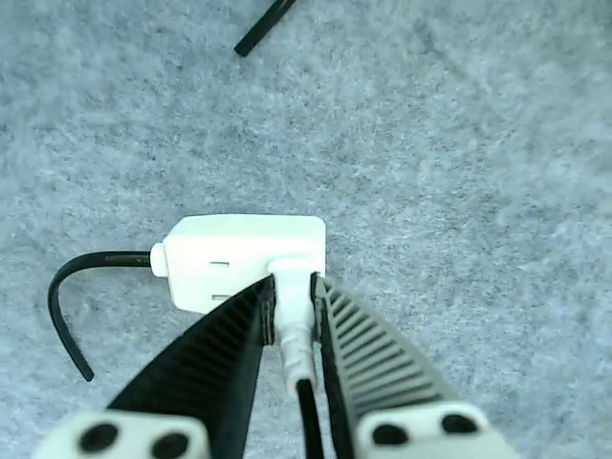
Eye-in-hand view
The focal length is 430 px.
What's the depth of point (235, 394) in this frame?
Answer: 3.5 inches
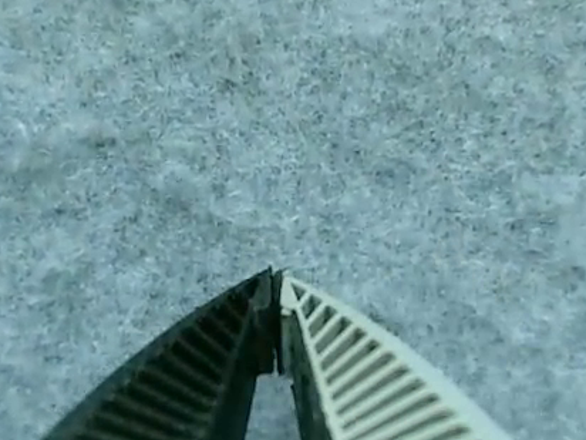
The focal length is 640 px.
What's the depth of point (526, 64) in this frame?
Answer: 5.1 inches
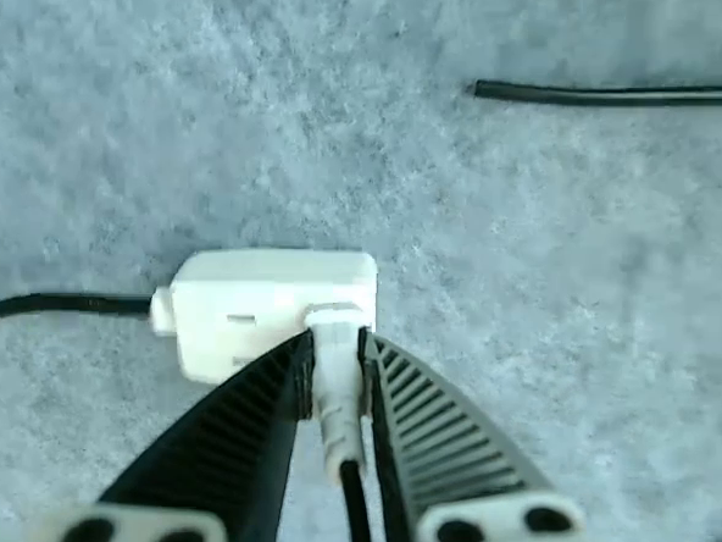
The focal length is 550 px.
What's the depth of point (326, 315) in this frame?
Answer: 5.0 inches
